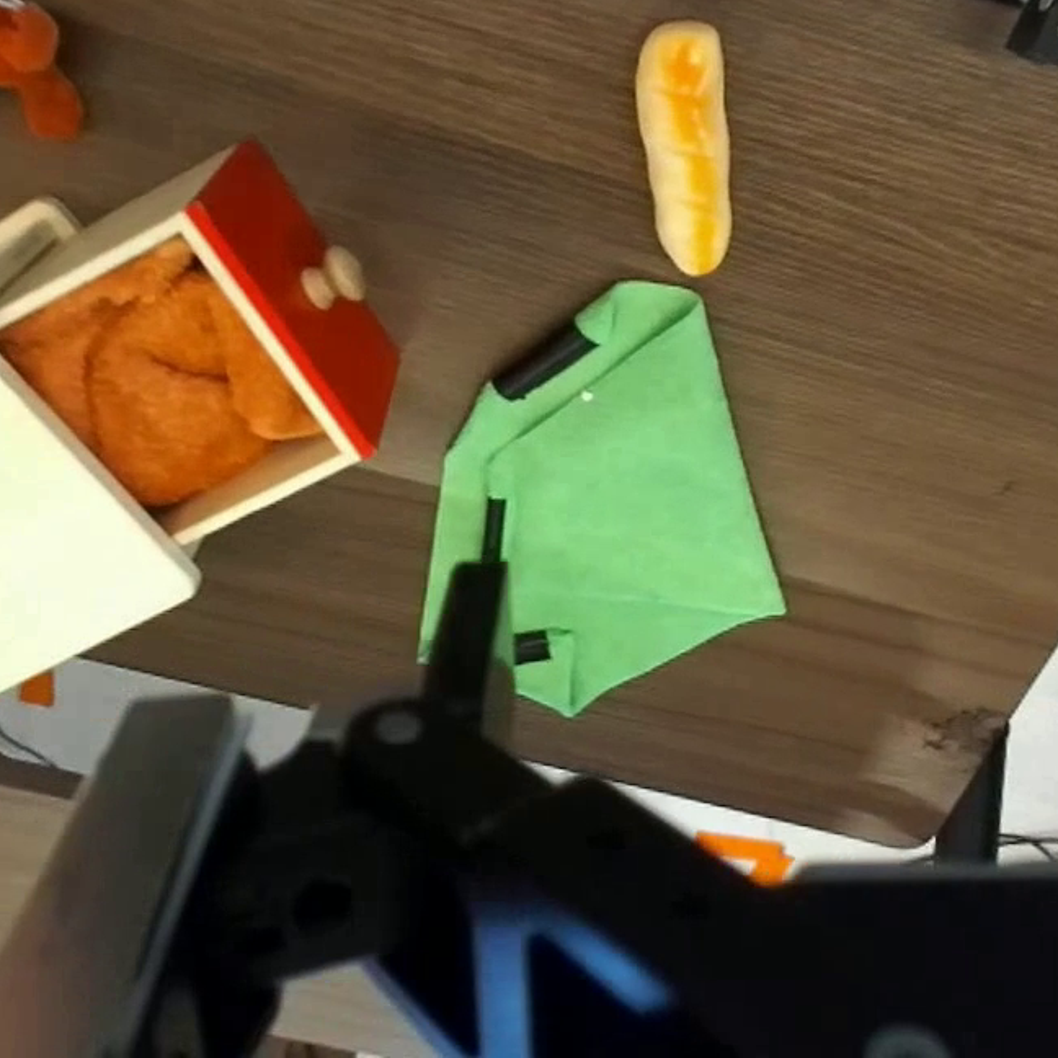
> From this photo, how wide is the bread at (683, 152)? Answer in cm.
3.3
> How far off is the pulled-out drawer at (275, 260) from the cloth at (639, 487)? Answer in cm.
20.4
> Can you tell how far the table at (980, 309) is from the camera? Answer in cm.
52.2
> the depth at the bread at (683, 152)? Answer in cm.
46.5
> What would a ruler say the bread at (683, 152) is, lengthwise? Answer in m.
0.102
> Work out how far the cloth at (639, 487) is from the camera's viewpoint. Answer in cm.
57.8
